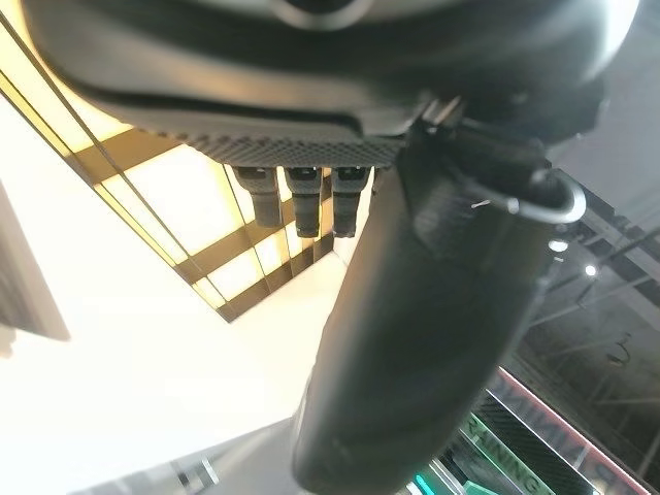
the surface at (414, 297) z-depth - 5.7 centimeters
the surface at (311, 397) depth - 7.3 centimeters
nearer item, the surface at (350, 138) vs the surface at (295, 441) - the surface at (350, 138)
